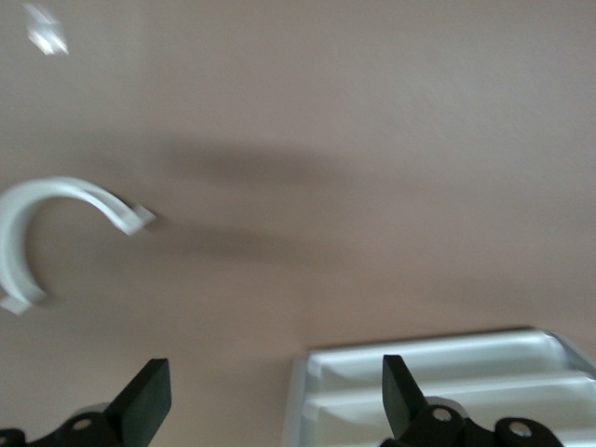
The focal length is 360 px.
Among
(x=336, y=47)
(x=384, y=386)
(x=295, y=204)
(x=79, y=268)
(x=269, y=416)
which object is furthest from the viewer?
(x=269, y=416)

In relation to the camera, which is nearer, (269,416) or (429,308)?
(429,308)

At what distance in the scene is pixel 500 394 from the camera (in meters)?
0.314

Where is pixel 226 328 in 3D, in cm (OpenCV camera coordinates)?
(-8.5, 11.6, 41.5)

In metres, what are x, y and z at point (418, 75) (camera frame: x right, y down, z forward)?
(0.108, -0.139, 0.330)

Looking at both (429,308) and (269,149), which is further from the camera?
(429,308)

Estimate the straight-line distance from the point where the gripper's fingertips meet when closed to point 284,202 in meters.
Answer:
0.224

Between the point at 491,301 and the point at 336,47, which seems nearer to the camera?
the point at 336,47

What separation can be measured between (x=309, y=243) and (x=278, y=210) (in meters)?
0.047

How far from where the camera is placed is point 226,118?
1.151ft

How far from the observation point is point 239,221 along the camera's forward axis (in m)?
0.379

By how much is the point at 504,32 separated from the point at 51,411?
0.668 metres

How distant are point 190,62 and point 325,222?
0.201 meters

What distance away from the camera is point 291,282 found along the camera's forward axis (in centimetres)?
39.4

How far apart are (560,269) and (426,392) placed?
0.192 meters

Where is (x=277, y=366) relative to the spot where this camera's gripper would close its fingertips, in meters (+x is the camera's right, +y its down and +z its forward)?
(-0.018, 0.102, 0.260)

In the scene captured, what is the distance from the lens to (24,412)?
1.538 ft

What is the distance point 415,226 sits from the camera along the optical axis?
36.8 centimetres

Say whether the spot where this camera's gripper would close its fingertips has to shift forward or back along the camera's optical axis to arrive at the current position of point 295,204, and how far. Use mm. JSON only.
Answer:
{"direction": "forward", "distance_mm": 205}

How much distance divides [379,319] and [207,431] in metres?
0.268

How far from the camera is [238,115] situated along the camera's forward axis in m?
0.349

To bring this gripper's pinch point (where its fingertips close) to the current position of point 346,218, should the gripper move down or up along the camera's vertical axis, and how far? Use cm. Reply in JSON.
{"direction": "up", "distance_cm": 7.2}

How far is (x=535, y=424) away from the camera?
9.5 centimetres

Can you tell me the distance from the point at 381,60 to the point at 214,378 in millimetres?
394

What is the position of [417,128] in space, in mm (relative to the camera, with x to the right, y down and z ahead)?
(111, -95, 342)

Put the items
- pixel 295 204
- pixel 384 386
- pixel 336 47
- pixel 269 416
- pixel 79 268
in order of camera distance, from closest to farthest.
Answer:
1. pixel 384 386
2. pixel 336 47
3. pixel 295 204
4. pixel 79 268
5. pixel 269 416

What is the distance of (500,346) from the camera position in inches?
14.70
